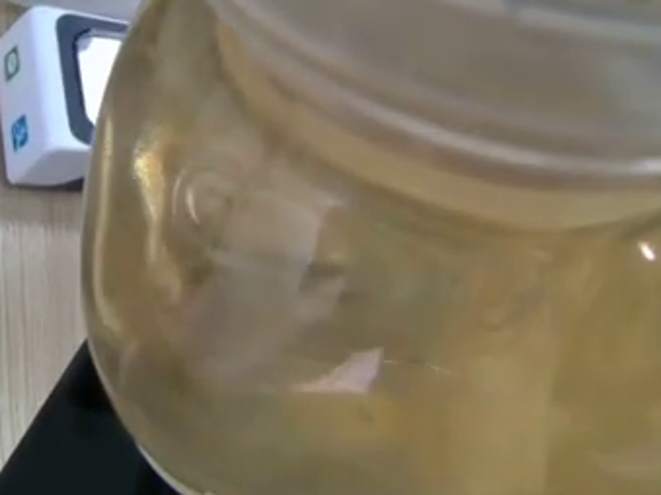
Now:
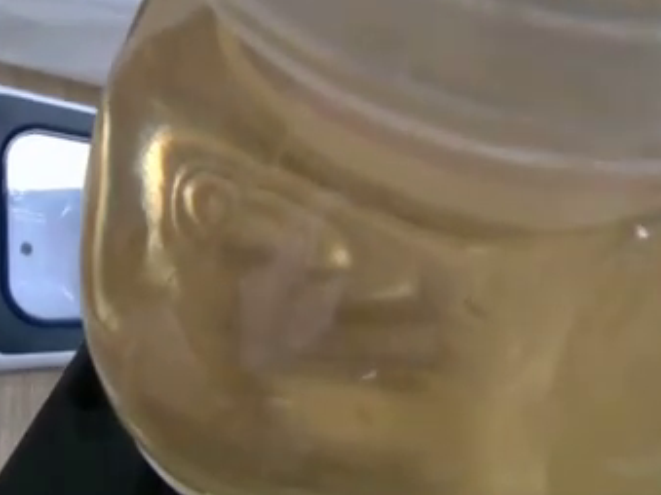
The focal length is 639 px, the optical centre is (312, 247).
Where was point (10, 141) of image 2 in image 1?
[77, 39]
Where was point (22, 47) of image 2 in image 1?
[82, 1]
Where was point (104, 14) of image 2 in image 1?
out of view
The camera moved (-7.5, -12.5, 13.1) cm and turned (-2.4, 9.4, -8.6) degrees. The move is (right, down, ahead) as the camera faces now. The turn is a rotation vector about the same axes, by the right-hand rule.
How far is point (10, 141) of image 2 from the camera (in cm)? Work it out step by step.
In image 1: (77, 39)
Lens distortion: small
Corrected for the turn = (77, 39) rotated by (2.4, -9.4, 8.6) degrees = (-15, -52)
Disparity in y = -52 − 141 = -193 px
Pixels from centre = -52 − 247 = -299 px
Depth = (focal length × move down − pixels from centre × move ahead) / disparity = (639 × (-12.5) − (-299) × 13.1) / (-193) = (-7987.5 − (-3916.9)) / (-193) = -4070.6 / (-193) = 21.1 cm
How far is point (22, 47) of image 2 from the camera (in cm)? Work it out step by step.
In image 1: (82, 1)
Lens distortion: small
Corrected for the turn = (82, 1) rotated by (2.4, -9.4, 8.6) degrees = (-4, -93)
Disparity in y = -93 − 47 = -140 px
Pixels from centre = -93 − 247 = -340 px
Depth = (focal length × move down − pixels from centre × move ahead) / disparity = (639 × (-12.5) − (-340) × 13.1) / (-140) = (-7987.5 − (-4454)) / (-140) = -3533.5 / (-140) = 25.2 cm
